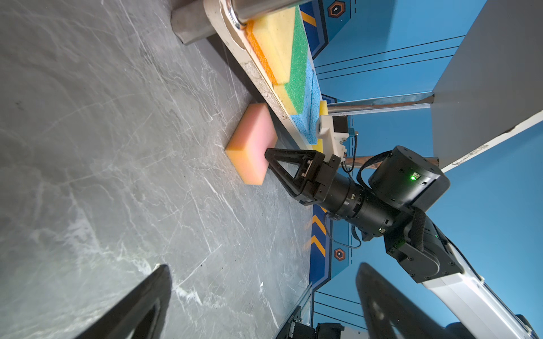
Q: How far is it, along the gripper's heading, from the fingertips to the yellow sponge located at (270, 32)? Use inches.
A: 5 in
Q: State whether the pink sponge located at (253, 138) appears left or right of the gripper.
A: left
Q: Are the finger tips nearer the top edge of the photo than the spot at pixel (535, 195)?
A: no
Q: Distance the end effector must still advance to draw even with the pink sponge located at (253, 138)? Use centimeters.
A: 19 cm
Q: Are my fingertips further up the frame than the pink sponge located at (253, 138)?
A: no
